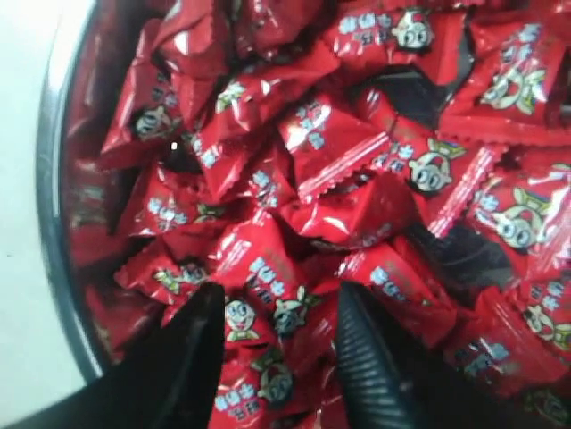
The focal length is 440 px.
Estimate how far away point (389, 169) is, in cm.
12.0
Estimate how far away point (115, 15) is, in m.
0.122
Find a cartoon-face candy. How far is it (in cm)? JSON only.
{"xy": [431, 174], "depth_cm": 11.9}
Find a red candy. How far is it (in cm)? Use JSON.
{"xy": [492, 346], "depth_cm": 12.4}
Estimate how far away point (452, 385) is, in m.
0.071
